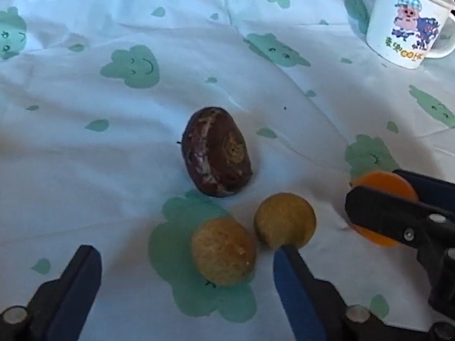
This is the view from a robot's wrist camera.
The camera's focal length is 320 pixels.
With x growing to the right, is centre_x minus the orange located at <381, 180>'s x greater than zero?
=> no
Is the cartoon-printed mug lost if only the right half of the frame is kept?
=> no
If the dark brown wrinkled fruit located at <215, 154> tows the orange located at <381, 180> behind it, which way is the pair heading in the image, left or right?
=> left
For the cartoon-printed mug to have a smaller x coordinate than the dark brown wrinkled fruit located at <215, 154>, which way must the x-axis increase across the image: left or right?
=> left
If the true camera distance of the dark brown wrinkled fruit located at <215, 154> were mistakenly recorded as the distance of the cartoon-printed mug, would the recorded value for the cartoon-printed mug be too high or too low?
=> too low
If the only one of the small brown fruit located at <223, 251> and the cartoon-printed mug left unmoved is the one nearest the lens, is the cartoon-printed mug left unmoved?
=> no
